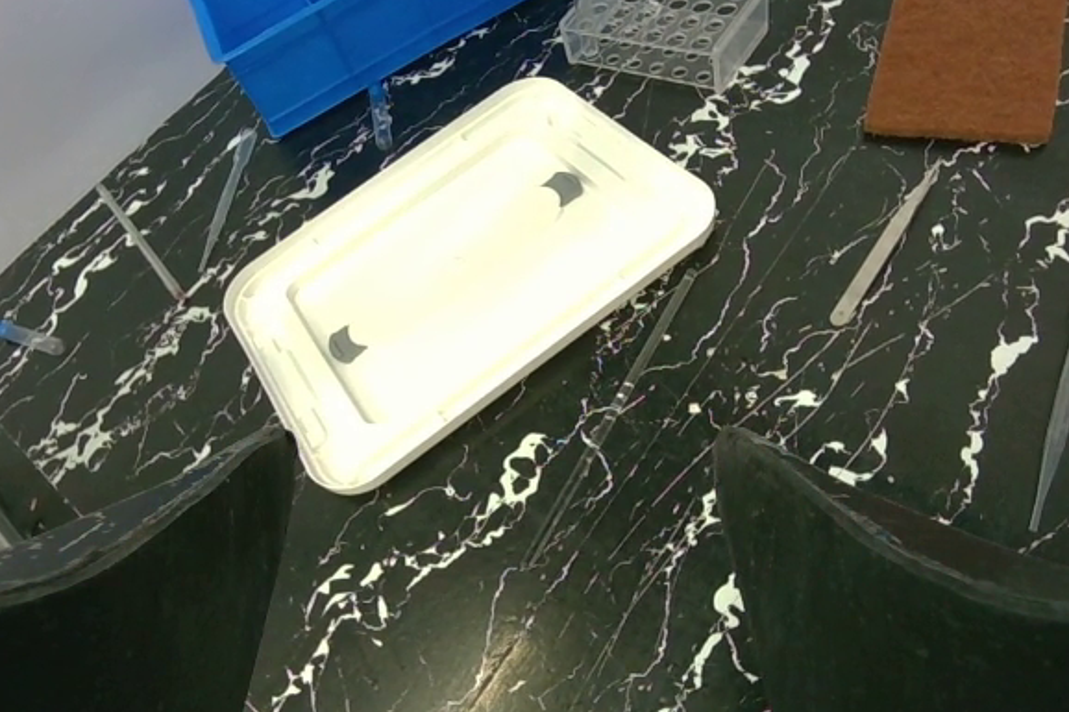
the white lid width across ... 0.29 meters
less depth (the white lid vs the plastic pipette seen at <1058, 422>) ... the plastic pipette
